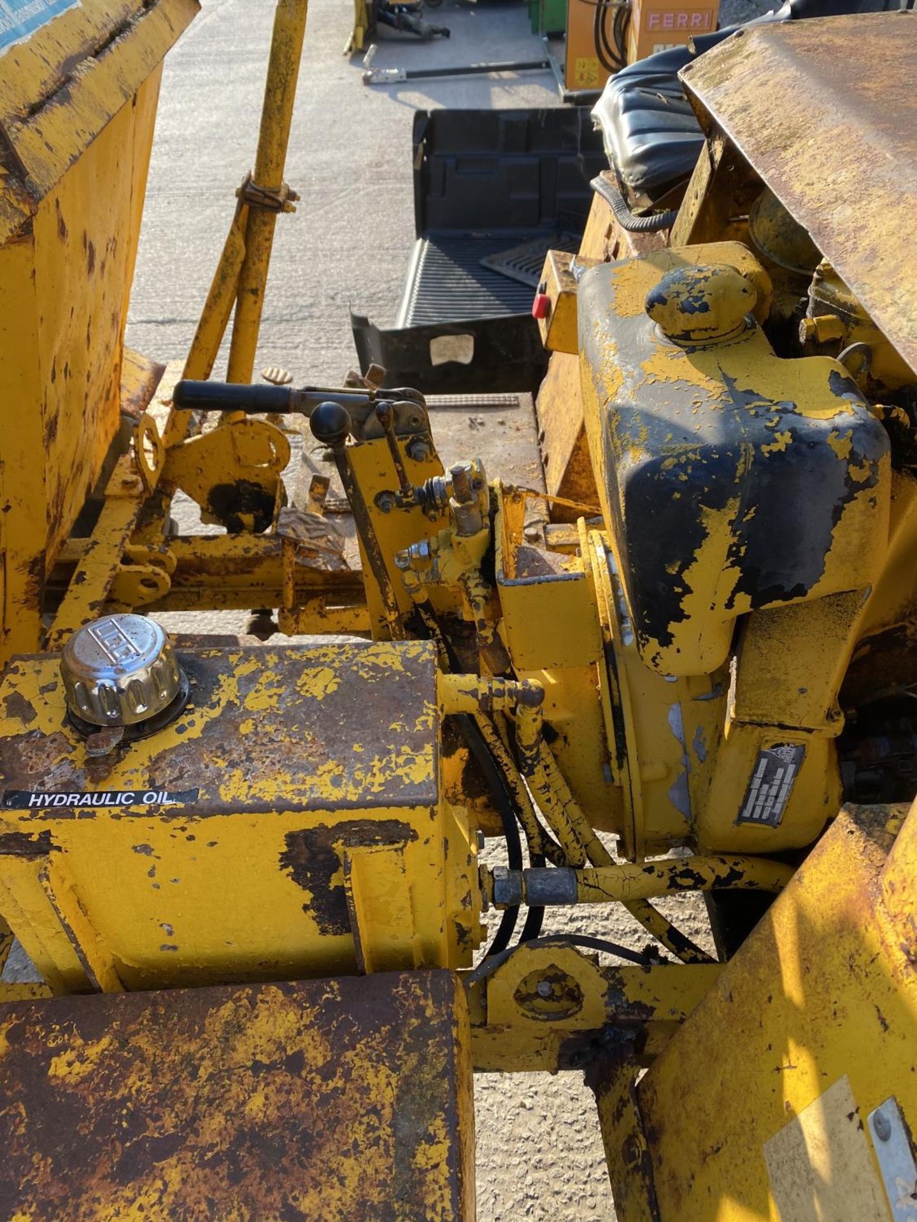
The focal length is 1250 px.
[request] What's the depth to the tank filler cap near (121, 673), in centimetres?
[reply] 79.8 centimetres
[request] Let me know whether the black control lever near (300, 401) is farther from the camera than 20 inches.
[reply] Yes
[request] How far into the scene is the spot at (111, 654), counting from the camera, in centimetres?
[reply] 80.2 centimetres
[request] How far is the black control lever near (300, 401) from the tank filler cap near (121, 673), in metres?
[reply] 0.356 metres
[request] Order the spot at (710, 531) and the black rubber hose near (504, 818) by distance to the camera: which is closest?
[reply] The spot at (710, 531)
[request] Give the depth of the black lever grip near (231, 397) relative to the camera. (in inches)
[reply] 42.8 inches
